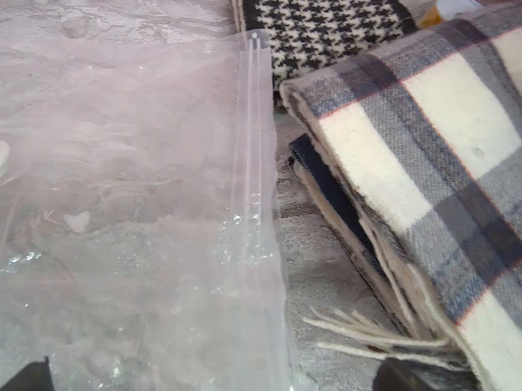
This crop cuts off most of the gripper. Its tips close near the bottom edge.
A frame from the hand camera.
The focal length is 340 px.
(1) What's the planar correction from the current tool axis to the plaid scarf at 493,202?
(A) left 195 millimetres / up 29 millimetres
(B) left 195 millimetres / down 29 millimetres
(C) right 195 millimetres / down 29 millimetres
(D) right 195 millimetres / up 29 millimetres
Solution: C
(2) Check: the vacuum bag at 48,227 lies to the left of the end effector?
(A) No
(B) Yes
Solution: B
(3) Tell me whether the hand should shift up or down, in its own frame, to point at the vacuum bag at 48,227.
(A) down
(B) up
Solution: A
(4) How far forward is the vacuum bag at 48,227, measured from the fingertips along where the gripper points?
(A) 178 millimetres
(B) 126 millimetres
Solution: A
